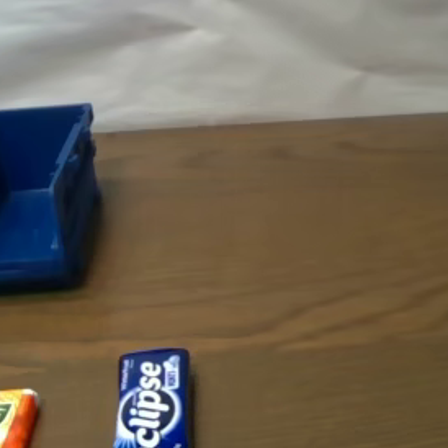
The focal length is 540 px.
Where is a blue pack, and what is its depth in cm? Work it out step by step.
Position in the image: (154, 419)
Edge pixels: (118, 412), (190, 412)
Size in pixels = 190 − 118 = 72 px
True size ≈ 3.5 cm
Distance = focal length × true size / size in pixels = 540 × 3.5 / 72 = 26.2 cm
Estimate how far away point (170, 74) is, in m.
0.58
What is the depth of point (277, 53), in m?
0.58
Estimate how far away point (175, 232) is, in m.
0.44
